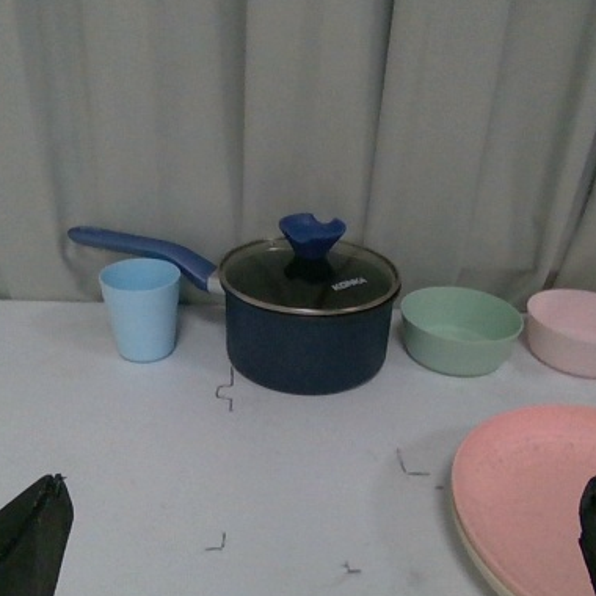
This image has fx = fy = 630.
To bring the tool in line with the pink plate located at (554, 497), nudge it right.
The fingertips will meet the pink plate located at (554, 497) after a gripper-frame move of 0.208 m right, 0.249 m down and 0.258 m forward.
